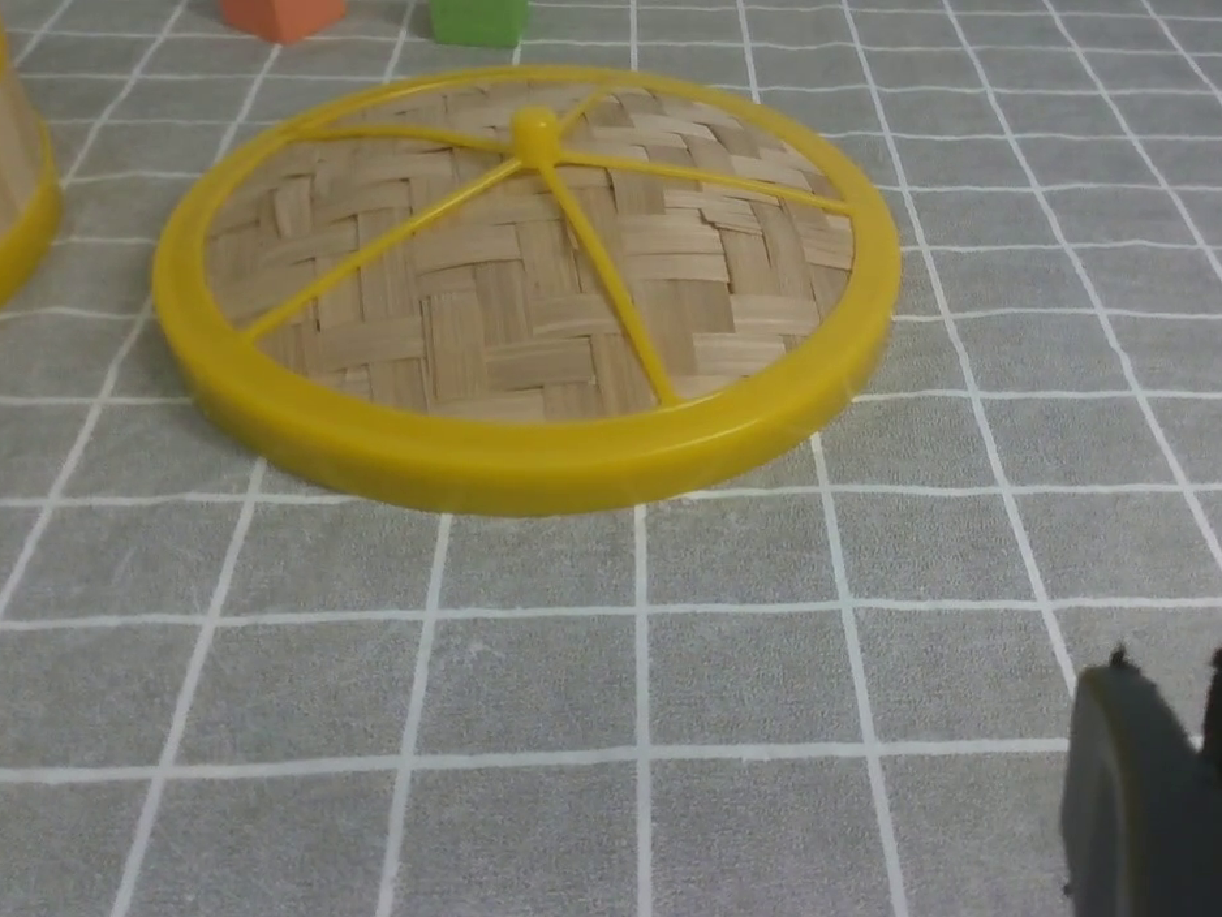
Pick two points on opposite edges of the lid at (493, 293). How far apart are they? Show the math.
True size ≈ 21.2 cm
Edges: (162, 324), (900, 257)
Apparent size = √((900 − 162)² + (324 − 257)²) = 741 px
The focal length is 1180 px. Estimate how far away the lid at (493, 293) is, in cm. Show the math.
Depth = focal length × true size / apparent size = 1180 × 21.2 / 741 = 33.8 cm
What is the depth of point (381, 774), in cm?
24.7
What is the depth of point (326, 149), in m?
0.376
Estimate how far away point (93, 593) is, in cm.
27.9
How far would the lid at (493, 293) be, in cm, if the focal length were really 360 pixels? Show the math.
Depth = focal length × true size / apparent size = 360 × 21.2 / 741 = 10.3 cm
